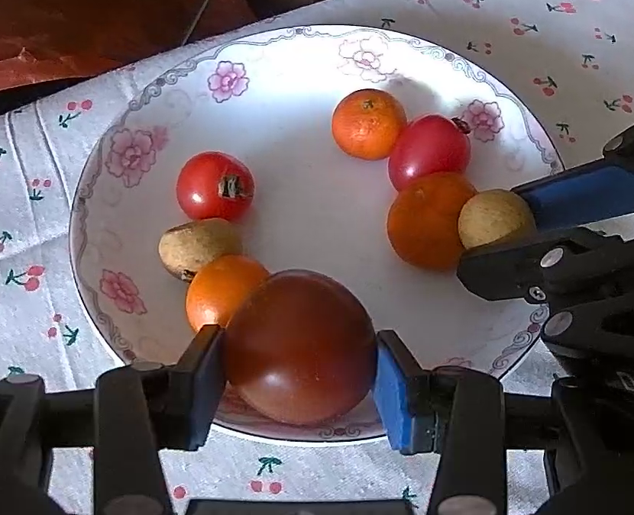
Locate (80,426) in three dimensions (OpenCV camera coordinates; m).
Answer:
(-0.042, 0.031, 0.093)

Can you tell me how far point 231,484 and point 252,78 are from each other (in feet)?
0.554

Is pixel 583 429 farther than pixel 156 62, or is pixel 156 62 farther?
pixel 156 62

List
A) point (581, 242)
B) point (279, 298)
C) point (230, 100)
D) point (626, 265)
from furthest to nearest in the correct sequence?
point (230, 100) → point (279, 298) → point (581, 242) → point (626, 265)

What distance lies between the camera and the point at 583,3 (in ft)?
0.959

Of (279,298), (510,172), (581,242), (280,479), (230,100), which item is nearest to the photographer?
(581,242)

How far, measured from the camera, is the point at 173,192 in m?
0.223

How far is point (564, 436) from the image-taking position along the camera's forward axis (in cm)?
8.6

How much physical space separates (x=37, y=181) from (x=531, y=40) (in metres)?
0.265

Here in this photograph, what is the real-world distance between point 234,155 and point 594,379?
0.176 m

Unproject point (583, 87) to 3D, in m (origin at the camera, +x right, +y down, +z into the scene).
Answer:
(0.139, -0.085, 0.263)

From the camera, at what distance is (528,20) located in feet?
0.938

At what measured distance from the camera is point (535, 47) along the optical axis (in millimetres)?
277

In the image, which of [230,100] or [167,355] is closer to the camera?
[167,355]

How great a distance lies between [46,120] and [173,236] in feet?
0.381

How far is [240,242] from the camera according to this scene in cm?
20.2

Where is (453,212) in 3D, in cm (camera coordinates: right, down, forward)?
(4.7, -1.5, 19.2)

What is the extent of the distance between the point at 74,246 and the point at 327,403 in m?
0.104

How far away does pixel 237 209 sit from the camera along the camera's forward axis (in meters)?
0.210

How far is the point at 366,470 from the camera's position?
0.178 m

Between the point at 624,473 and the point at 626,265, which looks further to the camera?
the point at 626,265

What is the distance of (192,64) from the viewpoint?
0.235 metres

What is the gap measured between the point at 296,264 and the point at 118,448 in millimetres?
139
